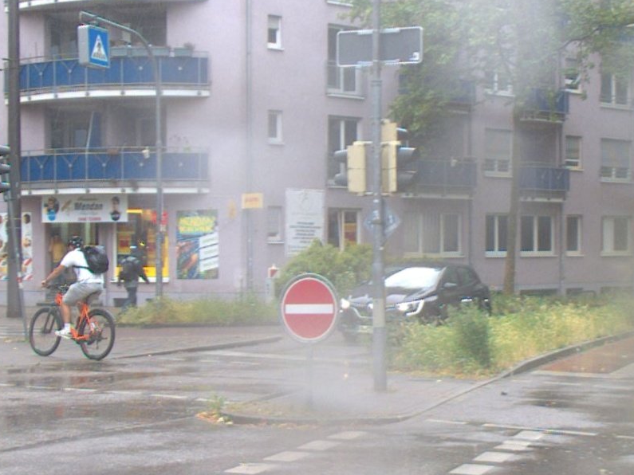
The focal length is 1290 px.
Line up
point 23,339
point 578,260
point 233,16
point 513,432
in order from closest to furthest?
point 513,432 < point 23,339 < point 233,16 < point 578,260

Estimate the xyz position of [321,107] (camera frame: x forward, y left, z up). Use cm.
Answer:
(4022, -17, 385)

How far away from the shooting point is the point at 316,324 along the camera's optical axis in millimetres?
12949

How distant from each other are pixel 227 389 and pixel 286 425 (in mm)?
719

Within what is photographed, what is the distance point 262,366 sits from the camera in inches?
508

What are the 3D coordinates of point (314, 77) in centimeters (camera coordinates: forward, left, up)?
(4015, 6, 472)

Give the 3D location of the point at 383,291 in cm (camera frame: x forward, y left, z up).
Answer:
(1549, -81, -62)

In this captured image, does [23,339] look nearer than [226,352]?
No

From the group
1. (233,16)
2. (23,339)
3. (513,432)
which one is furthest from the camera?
(233,16)

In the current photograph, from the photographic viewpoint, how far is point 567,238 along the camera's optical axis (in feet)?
155

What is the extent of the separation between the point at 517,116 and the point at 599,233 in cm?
1129

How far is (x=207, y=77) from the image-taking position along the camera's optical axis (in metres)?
38.6

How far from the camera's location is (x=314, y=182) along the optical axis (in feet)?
131

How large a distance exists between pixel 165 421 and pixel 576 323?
39.8 feet

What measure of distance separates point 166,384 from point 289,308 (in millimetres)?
1421

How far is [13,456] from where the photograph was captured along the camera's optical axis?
10.3 meters

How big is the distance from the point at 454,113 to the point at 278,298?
24.9 metres

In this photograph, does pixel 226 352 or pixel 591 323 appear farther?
pixel 591 323

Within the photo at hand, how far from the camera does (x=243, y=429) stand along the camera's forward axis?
1283 centimetres

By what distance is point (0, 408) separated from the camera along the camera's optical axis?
1977 centimetres

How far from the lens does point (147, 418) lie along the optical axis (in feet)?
41.7

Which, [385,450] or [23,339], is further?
[23,339]

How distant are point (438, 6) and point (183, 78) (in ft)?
25.8
